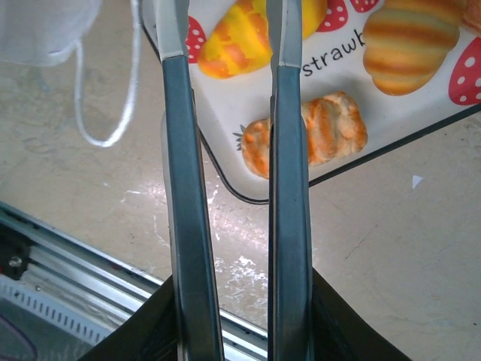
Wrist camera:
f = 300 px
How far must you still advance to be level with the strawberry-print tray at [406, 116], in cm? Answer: 20.5
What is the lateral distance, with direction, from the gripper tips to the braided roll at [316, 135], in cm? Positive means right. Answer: 6.1
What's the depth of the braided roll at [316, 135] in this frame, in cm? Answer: 25.5
